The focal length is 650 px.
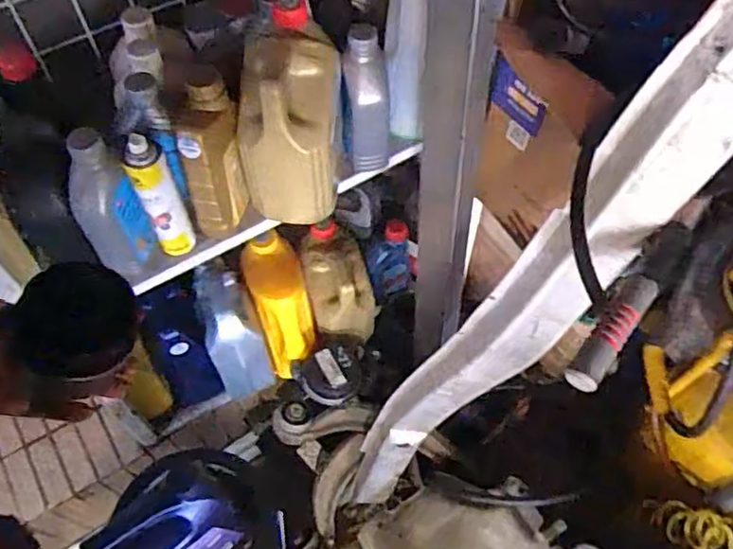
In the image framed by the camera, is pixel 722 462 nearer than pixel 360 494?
Yes

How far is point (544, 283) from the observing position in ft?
2.42

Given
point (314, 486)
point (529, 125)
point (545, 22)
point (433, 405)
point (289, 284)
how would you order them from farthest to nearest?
point (314, 486) > point (289, 284) > point (433, 405) > point (529, 125) > point (545, 22)

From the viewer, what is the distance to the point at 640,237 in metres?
0.69

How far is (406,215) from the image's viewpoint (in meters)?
1.35

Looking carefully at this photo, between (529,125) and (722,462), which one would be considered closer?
(529,125)

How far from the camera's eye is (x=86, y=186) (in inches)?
31.97

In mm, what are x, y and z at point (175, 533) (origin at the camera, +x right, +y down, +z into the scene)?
(-277, 376, 945)

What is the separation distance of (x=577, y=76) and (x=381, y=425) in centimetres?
70.0

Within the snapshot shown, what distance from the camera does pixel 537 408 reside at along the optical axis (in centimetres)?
141.3

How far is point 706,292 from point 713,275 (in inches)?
1.11

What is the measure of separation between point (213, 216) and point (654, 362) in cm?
78.2

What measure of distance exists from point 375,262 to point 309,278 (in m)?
0.16

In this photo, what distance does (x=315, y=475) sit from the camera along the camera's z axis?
135.6cm

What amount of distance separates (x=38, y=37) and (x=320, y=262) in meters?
0.60

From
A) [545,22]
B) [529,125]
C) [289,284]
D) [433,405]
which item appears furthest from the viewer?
[289,284]

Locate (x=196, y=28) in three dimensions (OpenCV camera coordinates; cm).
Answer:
(-24.5, -35.4, 93.8)

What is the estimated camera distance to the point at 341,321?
4.242 ft

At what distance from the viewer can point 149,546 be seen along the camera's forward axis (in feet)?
3.04

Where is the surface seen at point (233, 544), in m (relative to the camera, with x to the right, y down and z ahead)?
(-0.235, 0.477, 1.151)

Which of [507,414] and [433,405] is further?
[507,414]

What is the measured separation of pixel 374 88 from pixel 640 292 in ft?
1.52

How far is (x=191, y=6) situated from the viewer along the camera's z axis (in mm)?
948
